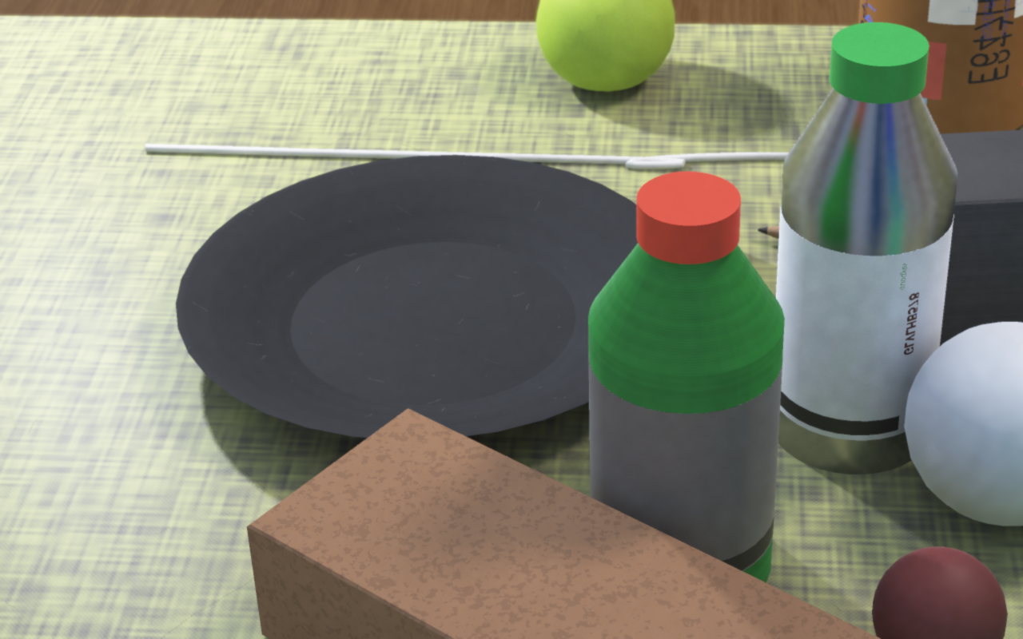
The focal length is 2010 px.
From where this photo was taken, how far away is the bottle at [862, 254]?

63.9 cm

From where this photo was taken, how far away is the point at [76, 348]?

76.7 cm

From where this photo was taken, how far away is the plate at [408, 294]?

78.3 cm

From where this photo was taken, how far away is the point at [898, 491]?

68.2 cm

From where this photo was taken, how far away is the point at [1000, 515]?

64.1 cm

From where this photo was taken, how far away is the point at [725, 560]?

62.2 cm

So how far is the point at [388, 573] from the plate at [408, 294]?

21.3 cm

